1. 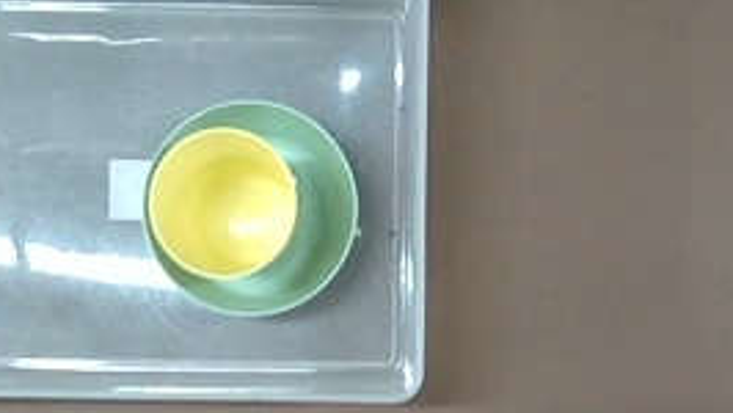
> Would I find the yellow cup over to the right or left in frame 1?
left
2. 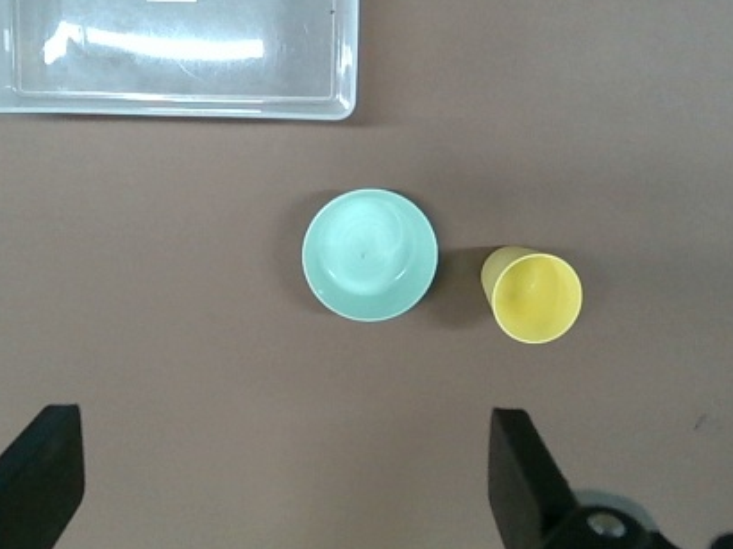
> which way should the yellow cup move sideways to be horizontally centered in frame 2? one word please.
left
